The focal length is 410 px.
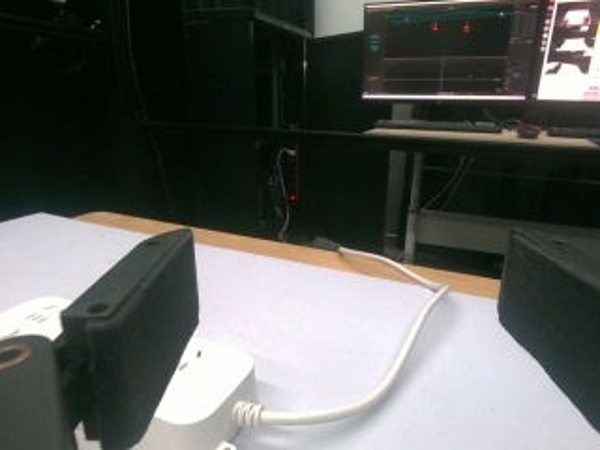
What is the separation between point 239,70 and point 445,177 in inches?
43.83

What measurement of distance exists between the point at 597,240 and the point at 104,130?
195.0cm

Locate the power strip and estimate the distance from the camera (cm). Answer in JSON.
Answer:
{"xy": [192, 381], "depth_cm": 23.7}

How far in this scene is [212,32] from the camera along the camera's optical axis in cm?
162.0

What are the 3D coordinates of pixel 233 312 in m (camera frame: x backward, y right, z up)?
(-0.377, -0.061, -0.081)

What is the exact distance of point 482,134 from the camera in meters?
1.369

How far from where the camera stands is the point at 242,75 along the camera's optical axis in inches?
65.32

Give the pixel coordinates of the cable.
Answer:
[396,362]

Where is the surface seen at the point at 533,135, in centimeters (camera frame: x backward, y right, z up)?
(-126.0, 73.2, 27.9)

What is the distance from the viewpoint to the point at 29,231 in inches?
22.71

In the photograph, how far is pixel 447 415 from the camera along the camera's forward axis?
25.5cm

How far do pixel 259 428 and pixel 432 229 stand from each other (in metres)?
1.757

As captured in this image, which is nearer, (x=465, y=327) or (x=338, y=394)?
(x=338, y=394)

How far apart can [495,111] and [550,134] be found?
29.8 centimetres

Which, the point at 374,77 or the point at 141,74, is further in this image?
the point at 374,77

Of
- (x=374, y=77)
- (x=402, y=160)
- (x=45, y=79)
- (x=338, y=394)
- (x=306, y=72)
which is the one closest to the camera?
(x=338, y=394)

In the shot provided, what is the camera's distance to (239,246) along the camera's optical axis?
57.7cm

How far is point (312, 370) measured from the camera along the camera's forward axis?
0.299m

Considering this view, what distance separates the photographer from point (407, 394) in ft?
0.895
